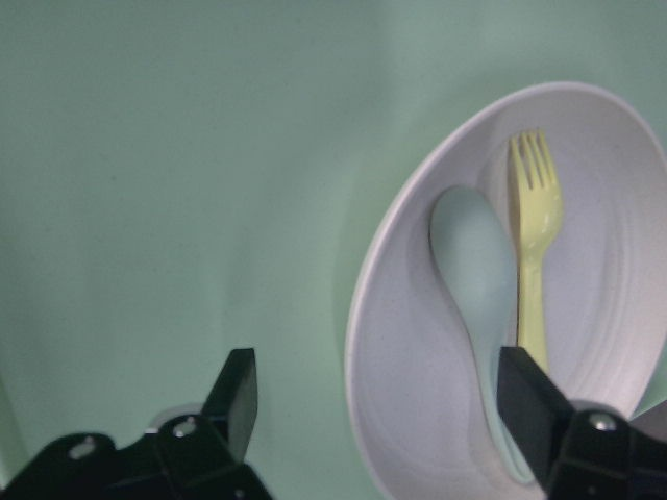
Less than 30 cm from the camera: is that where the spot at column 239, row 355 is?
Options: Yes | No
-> Yes
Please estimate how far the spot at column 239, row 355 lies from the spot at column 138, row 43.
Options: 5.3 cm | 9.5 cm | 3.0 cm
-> 9.5 cm
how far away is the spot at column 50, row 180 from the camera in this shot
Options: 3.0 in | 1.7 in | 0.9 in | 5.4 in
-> 5.4 in
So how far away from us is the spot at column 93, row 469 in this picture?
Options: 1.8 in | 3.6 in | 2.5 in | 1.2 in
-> 3.6 in
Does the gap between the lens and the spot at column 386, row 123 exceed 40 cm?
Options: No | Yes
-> No
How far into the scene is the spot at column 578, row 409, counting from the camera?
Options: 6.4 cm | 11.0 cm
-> 11.0 cm
